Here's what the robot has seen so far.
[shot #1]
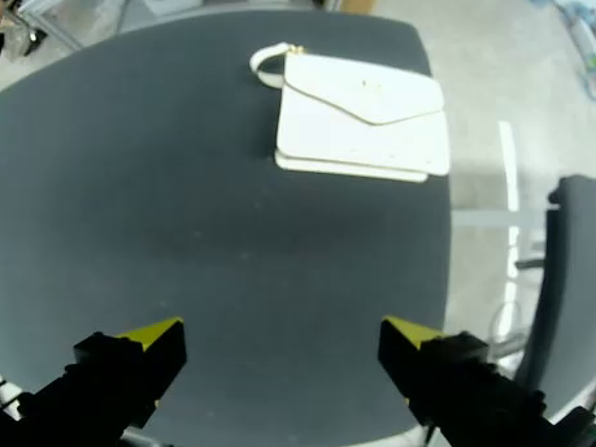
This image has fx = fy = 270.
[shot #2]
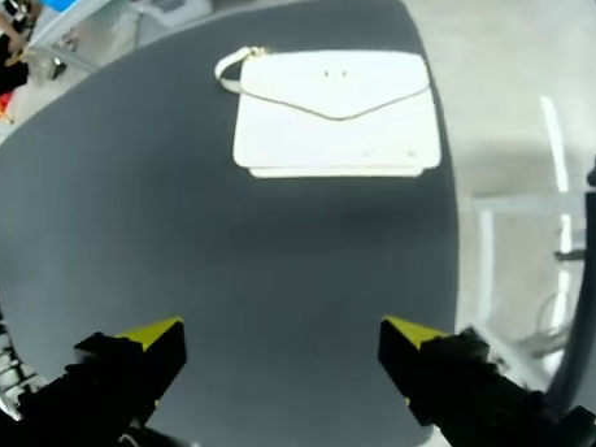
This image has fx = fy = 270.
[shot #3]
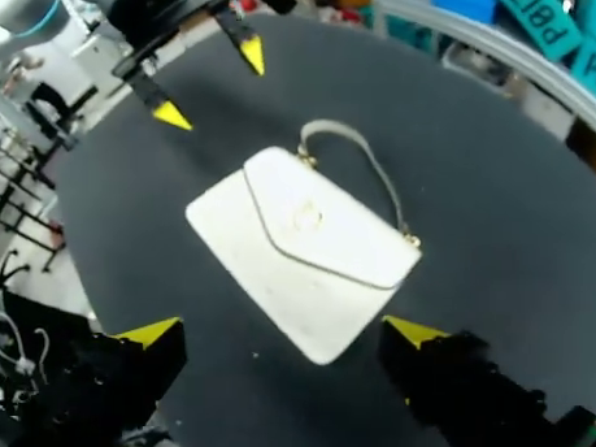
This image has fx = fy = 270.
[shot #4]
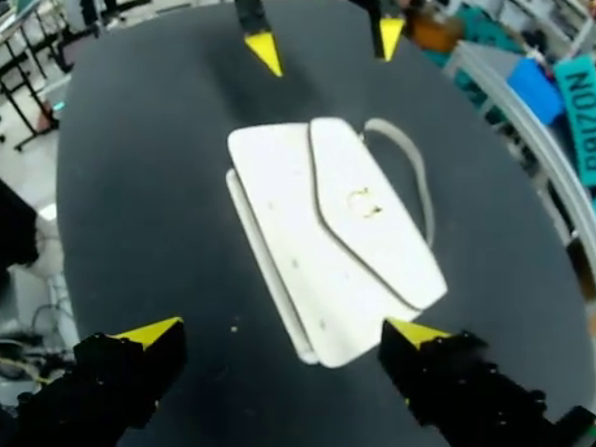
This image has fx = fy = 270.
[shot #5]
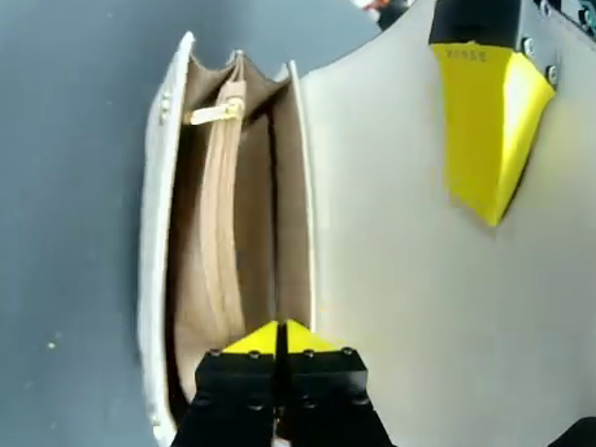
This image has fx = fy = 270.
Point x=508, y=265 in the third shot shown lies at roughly 244 millimetres from the camera.
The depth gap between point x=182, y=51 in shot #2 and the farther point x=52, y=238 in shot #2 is 56 millimetres.
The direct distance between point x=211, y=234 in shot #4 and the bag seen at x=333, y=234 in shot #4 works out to 112 millimetres.
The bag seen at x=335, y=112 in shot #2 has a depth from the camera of 237 millimetres.
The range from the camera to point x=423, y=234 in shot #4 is 280 millimetres.
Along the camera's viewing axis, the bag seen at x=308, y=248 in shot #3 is 231 millimetres out.
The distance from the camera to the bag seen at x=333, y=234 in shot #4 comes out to 201 millimetres.
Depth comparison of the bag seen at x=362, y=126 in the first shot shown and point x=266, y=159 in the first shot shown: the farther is point x=266, y=159 in the first shot shown.
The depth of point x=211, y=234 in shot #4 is 241 millimetres.
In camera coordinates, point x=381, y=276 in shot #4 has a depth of 192 millimetres.
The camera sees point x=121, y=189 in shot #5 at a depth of 174 millimetres.
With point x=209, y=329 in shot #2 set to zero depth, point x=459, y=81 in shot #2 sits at 565 millimetres.
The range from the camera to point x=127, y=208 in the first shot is 313 millimetres.
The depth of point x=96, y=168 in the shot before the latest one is 248 millimetres.
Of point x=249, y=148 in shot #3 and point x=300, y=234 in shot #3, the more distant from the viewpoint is point x=249, y=148 in shot #3.
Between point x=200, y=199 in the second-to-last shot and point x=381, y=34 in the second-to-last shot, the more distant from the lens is point x=200, y=199 in the second-to-last shot.
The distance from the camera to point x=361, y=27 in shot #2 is 289 millimetres.
